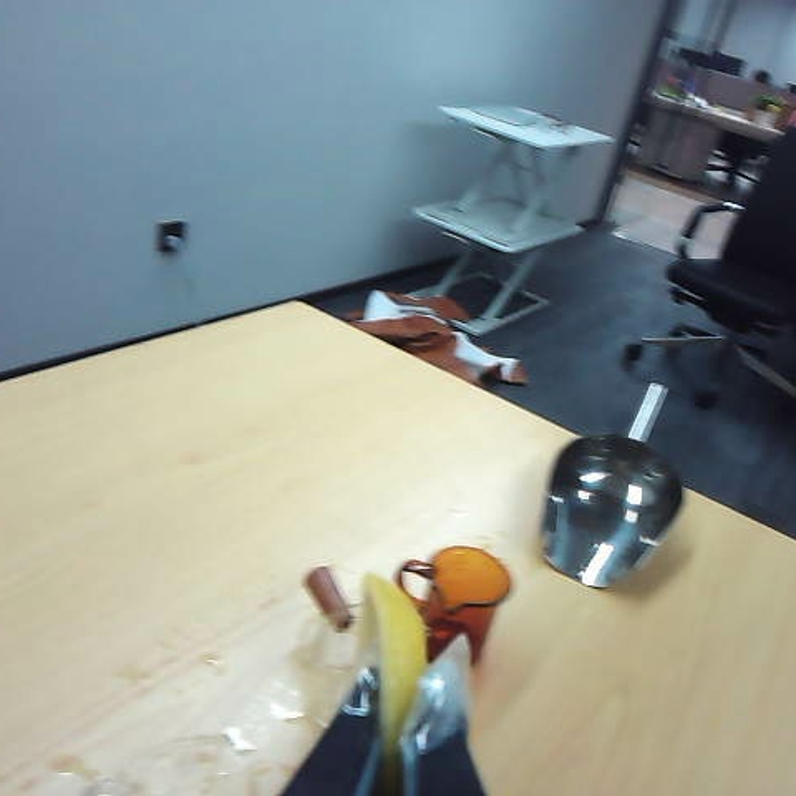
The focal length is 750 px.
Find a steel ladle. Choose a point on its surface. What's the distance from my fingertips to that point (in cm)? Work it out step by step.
Where the fingertips would meet: pixel (396, 701), depth ≈ 9.5 cm
Steel ladle: pixel (611, 504), depth ≈ 67.2 cm
Forward = object depth − fingertip depth = 67.2 − 9.5 = 57.7 cm
Right of the fingertips ≈ 13.5 cm
Down from the fingertips ≈ 5.6 cm
Straight-line distance = √(forward² + right² + down²) = √(57.7² + 13.5² + 5.6²) = 59.5 cm
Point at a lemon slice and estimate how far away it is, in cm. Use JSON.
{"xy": [393, 650], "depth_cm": 9.7}
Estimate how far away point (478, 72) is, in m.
3.027
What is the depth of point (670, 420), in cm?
267.5
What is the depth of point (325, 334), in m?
0.909
